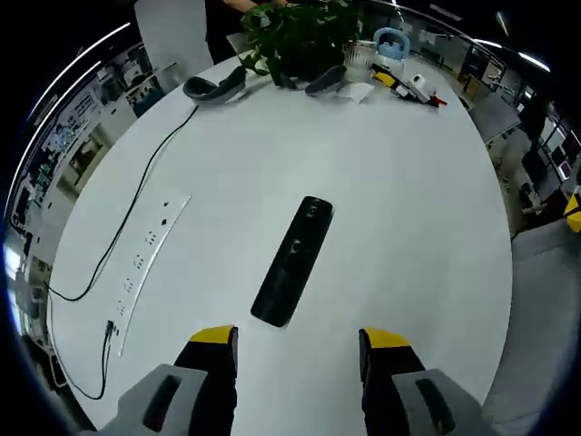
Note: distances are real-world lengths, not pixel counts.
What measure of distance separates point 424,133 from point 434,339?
0.38m

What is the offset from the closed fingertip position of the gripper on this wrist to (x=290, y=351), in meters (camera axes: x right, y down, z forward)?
(-0.007, 0.072, 0.047)

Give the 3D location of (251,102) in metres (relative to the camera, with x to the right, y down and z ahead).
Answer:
(-0.111, -0.302, 0.358)

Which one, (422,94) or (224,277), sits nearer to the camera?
(224,277)

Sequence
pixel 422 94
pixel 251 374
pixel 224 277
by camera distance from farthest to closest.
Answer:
pixel 422 94
pixel 224 277
pixel 251 374

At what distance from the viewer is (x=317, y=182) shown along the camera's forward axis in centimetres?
25.2

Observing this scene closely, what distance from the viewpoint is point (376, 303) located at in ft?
0.61

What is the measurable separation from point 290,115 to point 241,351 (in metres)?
0.39

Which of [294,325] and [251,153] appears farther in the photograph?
[251,153]

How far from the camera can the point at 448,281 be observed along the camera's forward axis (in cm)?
18.9

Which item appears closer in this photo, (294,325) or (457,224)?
(294,325)

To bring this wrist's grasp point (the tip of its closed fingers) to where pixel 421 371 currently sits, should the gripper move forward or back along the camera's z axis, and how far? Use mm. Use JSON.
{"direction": "back", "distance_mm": 70}

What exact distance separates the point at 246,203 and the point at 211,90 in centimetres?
39.1

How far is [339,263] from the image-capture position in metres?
0.21

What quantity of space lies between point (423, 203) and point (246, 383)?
0.33 m

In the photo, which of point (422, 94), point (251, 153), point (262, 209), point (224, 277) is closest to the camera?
point (224, 277)

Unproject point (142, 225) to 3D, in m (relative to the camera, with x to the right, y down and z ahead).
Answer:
(-0.261, -0.012, 0.239)

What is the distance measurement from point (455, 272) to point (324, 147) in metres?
0.27

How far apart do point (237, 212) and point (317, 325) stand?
0.550ft

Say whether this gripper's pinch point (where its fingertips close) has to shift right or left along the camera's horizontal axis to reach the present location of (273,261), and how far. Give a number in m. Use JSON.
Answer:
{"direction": "left", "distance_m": 0.025}

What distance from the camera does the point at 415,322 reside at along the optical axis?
17.4cm

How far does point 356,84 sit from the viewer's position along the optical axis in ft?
1.08

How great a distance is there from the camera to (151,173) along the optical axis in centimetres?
28.6

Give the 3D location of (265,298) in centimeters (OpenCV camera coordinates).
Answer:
(-3.5, 6.6, 18.4)

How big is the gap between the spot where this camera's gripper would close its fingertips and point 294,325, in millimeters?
74

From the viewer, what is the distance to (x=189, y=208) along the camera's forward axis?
0.804 ft

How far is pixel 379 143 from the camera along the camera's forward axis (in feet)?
0.94
